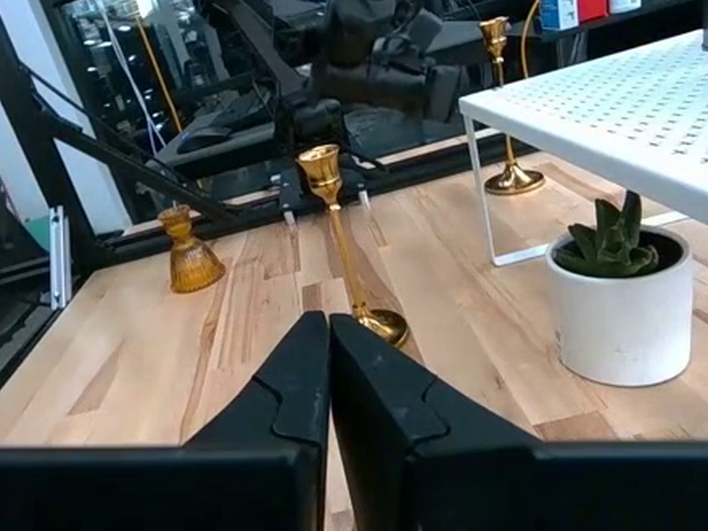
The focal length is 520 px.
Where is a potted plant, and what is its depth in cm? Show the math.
Position in the image: (620, 266)
Opposite edges: (620, 211), (620, 385)
Span in pixels = 385 - 211 = 174 px
Actual span: about 10.5 cm
Distance from the camera = focal length * actual span / span in pixels = 520 * 10.5 / 174 = 31.4 cm
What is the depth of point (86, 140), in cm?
74.7
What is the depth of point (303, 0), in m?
0.629
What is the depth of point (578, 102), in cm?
33.0
